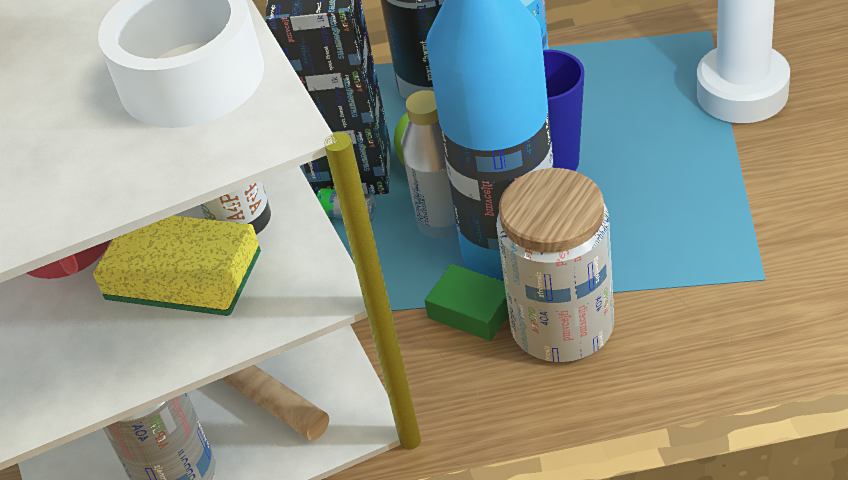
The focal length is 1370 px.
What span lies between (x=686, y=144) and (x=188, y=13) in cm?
53.4

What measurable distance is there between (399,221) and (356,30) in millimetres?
189

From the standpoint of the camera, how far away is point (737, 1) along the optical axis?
3.913 ft

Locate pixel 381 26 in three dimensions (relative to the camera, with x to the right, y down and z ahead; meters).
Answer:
(-0.084, -0.423, 2.703)

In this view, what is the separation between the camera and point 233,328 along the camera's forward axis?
0.96 m

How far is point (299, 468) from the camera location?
3.490 feet

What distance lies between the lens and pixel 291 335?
37.43 inches

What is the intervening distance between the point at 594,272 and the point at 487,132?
0.14 metres

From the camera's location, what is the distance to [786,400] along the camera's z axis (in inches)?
41.60

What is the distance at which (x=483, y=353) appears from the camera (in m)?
1.13

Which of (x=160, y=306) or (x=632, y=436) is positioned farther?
(x=160, y=306)

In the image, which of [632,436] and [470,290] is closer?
[632,436]

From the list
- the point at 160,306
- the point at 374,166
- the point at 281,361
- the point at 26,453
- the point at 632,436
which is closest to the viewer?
the point at 632,436

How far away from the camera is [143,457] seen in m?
1.00

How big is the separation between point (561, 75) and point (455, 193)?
0.575 feet

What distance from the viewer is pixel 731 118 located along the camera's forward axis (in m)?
1.27

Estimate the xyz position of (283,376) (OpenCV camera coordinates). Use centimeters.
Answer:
(-11.6, 11.3, 112.9)
